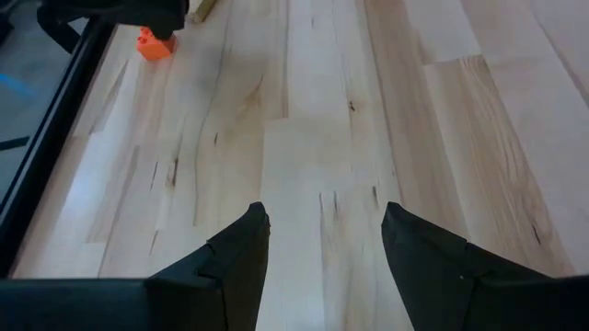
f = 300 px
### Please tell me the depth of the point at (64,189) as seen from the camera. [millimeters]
279 millimetres.

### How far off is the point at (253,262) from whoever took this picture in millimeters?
81 millimetres.

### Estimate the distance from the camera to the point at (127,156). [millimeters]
277 millimetres.

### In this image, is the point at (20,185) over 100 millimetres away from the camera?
Yes.

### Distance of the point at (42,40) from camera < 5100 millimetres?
Yes.

